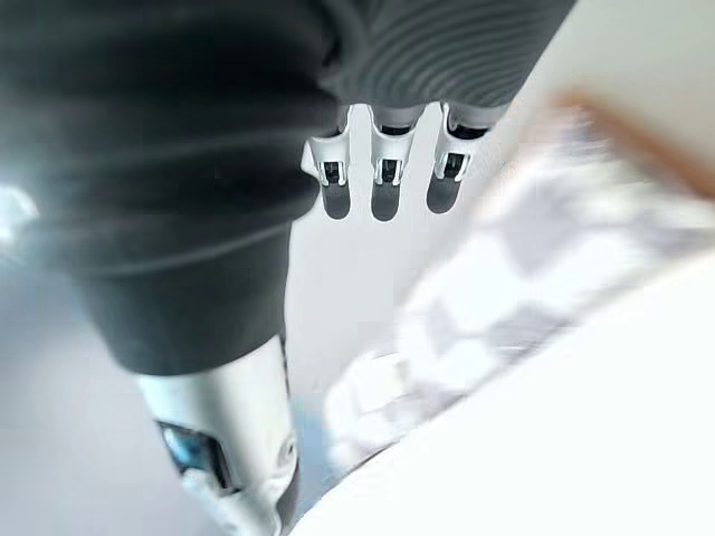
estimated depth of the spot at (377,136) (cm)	14.5
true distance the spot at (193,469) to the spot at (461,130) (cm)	13.6
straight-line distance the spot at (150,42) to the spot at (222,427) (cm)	6.8
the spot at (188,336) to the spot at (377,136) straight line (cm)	11.7
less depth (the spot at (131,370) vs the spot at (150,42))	spot at (150,42)
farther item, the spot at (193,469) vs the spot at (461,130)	spot at (461,130)
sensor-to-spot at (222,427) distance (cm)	7.3
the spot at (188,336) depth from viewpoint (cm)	6.2
